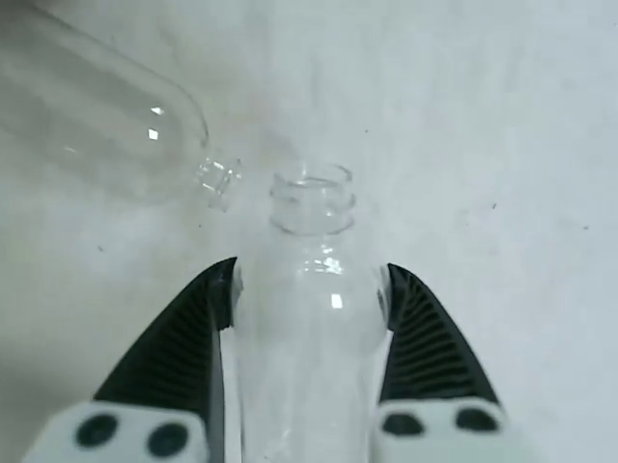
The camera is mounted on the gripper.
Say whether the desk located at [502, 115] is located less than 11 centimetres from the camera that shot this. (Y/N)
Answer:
N
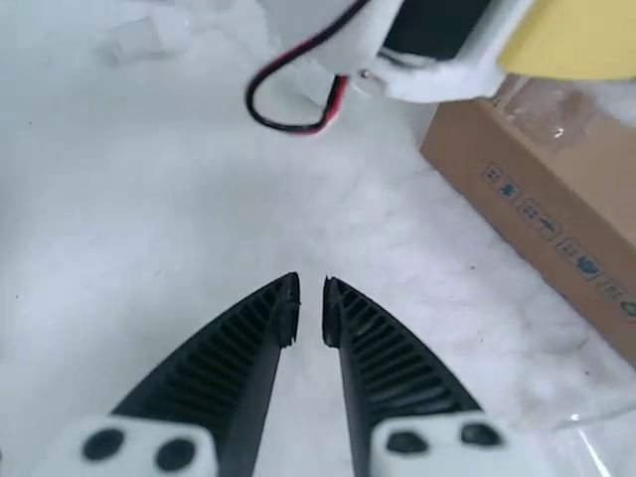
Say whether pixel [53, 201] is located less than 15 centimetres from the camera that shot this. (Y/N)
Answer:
N
